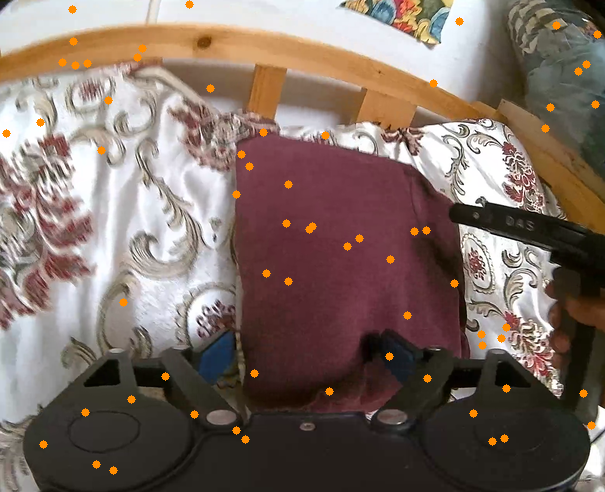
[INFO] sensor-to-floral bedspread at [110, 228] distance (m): 0.211
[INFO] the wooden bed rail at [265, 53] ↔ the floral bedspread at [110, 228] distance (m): 0.321
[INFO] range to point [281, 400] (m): 0.133
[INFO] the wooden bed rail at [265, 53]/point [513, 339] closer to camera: point [513, 339]
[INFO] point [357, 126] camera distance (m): 0.453
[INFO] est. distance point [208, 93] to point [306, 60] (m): 0.157
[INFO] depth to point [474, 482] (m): 0.032
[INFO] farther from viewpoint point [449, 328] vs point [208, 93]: point [208, 93]
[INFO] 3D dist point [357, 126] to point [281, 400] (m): 0.436
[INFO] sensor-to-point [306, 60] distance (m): 0.380
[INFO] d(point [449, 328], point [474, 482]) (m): 0.178
